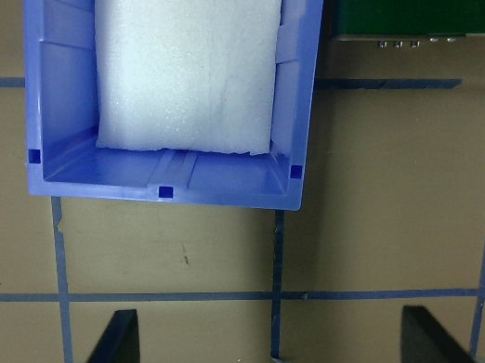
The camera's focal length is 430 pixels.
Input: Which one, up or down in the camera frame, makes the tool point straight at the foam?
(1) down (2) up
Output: 2
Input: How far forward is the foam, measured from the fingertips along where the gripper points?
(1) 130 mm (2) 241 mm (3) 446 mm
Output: 2
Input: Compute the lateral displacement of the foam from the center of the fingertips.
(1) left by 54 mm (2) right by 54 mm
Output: 1
